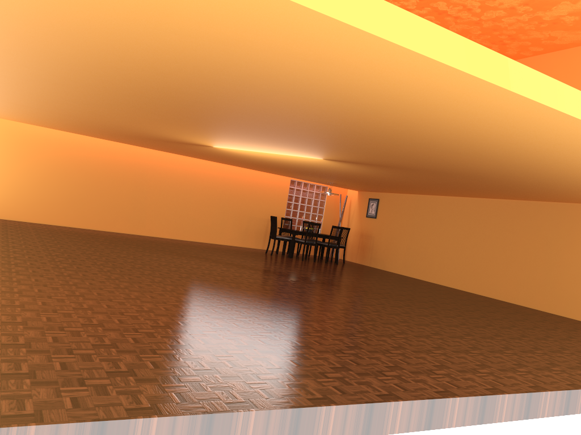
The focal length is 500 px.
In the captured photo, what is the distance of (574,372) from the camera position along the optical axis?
12.6ft

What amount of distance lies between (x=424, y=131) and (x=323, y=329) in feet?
6.00

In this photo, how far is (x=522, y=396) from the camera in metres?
3.04

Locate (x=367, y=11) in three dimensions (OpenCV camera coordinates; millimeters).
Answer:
(345, -924, 2255)

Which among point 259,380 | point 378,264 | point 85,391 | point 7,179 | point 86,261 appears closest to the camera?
point 85,391

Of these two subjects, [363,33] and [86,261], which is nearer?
[363,33]

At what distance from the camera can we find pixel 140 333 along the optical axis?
304cm

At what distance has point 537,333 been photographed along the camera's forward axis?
18.0ft

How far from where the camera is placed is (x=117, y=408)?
195 cm

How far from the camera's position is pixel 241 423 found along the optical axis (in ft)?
6.90

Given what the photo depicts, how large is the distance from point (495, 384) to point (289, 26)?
245 cm

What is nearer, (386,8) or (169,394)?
(169,394)

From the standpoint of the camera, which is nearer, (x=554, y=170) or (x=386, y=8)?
(x=386, y=8)

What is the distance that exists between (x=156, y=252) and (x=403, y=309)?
3753mm

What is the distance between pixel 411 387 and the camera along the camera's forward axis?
9.21 feet

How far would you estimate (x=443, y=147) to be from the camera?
187 inches

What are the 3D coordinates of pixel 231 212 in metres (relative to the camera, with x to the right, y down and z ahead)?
(-1.30, -0.12, 11.10)

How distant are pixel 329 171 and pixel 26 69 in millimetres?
5248

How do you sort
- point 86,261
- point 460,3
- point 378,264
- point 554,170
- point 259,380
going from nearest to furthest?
point 259,380
point 554,170
point 86,261
point 460,3
point 378,264

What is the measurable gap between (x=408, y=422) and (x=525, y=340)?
9.44 ft

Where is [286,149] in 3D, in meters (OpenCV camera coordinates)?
(-0.05, -0.90, 6.69)

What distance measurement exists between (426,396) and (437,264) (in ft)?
24.3

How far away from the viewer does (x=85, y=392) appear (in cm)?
204
